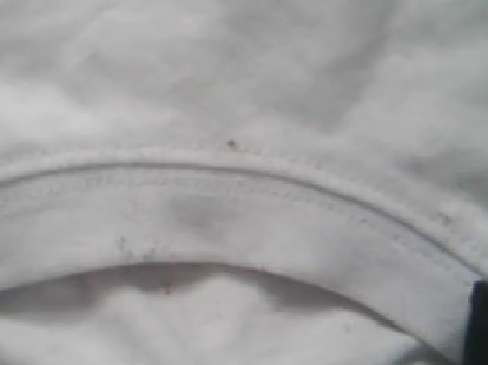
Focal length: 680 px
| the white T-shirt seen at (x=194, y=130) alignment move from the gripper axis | Left 0 mm and up 30 mm. |
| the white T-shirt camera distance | 131 mm. |
